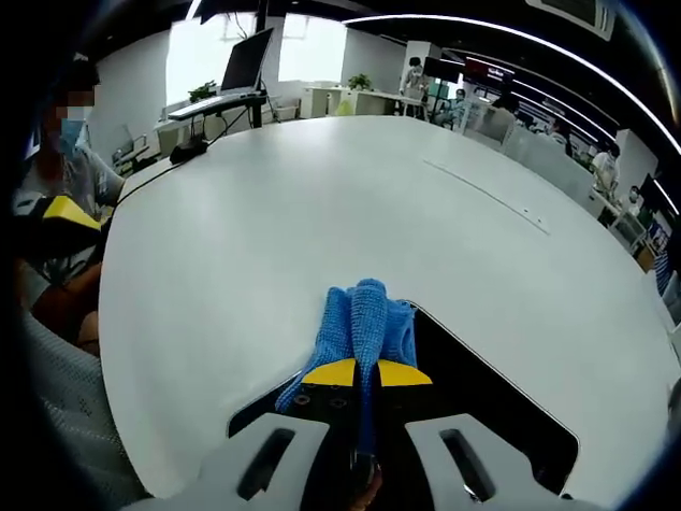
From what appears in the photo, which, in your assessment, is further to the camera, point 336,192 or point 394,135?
point 394,135

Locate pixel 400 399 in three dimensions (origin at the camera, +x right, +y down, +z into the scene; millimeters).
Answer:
(21, 54, 70)

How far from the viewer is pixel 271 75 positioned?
330.4 centimetres

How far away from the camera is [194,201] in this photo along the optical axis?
0.850 feet

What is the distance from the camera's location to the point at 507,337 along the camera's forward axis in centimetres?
14.0

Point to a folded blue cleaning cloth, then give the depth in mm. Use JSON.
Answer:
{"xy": [363, 321], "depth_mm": 114}

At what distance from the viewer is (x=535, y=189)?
1.474ft

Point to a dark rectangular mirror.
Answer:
(487,401)

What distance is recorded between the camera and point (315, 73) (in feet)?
12.062

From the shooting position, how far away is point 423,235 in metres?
0.229

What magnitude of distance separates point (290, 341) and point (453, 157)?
1.851 feet

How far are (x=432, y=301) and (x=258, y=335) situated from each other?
13.2cm

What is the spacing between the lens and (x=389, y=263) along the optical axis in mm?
195

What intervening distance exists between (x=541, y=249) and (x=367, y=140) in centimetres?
43.8

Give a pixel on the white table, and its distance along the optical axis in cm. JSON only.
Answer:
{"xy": [267, 212], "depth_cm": 24.1}

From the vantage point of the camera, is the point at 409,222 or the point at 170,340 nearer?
the point at 170,340

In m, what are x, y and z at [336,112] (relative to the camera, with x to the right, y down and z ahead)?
(-0.105, -2.545, 3.470)

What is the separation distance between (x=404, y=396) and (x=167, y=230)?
0.286 metres

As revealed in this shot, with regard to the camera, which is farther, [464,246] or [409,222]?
[409,222]

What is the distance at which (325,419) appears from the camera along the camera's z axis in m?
0.062
